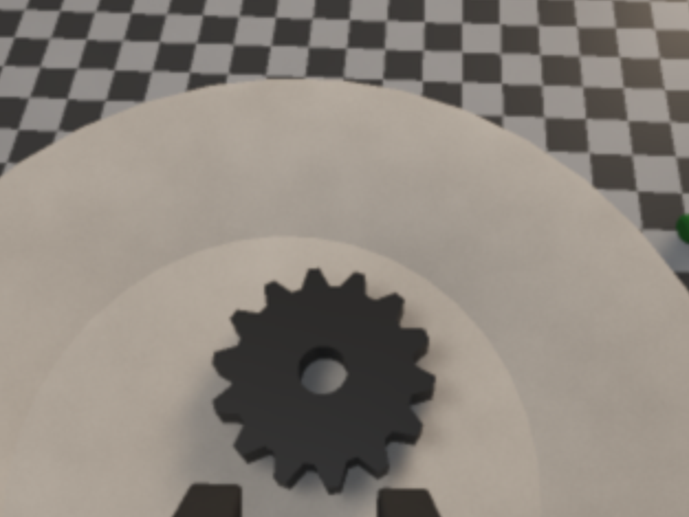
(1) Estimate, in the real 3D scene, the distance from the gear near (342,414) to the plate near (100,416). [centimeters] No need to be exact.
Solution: 6
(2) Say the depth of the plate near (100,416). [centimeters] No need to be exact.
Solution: 20
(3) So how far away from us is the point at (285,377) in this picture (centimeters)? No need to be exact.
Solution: 19
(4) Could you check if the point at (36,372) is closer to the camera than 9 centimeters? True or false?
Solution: false
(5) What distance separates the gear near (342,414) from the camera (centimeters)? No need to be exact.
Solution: 18
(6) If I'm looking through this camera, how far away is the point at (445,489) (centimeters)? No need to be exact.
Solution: 19
